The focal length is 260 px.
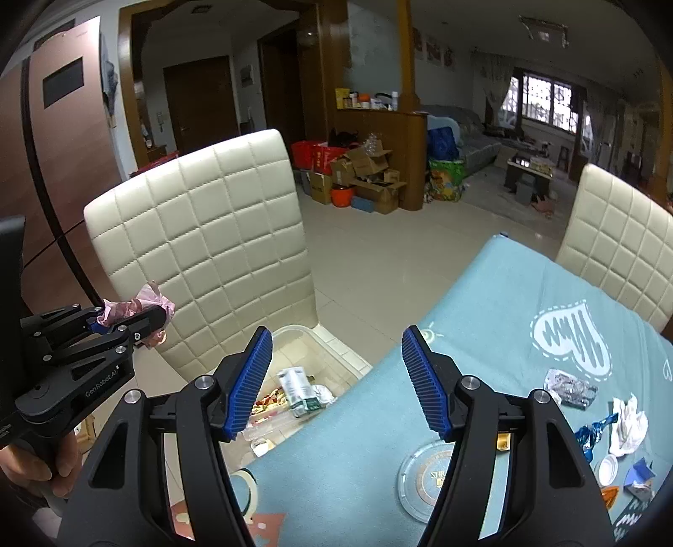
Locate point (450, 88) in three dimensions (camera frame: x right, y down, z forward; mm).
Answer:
(1989, -3162, 3366)

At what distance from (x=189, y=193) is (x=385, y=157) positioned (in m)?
1.98

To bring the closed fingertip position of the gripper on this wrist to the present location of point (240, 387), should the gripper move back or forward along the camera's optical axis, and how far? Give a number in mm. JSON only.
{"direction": "back", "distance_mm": 52}

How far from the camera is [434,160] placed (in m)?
2.19

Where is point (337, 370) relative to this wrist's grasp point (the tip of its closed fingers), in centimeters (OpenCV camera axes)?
(0.0, 15.5, 34.1)

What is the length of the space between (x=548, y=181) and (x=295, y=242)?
3.07 metres

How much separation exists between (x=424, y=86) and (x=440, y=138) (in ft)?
5.26

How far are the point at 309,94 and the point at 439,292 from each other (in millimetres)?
2194

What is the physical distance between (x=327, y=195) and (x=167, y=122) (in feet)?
8.90

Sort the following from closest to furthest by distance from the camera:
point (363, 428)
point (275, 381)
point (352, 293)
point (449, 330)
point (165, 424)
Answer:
point (165, 424), point (363, 428), point (449, 330), point (275, 381), point (352, 293)

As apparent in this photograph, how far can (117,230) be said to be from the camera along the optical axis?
298 millimetres

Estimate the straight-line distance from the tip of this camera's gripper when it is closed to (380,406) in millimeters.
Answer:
144

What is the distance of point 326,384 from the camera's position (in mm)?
527

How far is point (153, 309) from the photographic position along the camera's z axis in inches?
6.37

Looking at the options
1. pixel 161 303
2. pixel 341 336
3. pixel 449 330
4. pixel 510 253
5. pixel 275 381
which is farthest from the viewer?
pixel 341 336

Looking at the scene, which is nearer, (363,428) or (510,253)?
(363,428)

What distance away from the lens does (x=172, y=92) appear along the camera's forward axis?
2464 mm

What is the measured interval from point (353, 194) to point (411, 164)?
1.915ft

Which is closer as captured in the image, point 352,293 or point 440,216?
point 352,293

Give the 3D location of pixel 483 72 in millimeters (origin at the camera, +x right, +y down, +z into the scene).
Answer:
(3064, -4129, 3553)

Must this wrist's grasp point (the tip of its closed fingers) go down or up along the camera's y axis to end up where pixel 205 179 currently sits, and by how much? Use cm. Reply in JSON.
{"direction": "up", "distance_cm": 18.8}

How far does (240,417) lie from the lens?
0.07 meters

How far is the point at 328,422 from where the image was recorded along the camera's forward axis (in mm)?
219

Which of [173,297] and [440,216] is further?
[440,216]

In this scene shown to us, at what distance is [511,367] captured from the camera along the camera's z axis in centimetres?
23.4

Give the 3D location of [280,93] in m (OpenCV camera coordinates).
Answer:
(-0.725, -2.300, 2.762)

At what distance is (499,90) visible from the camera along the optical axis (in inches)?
140.80
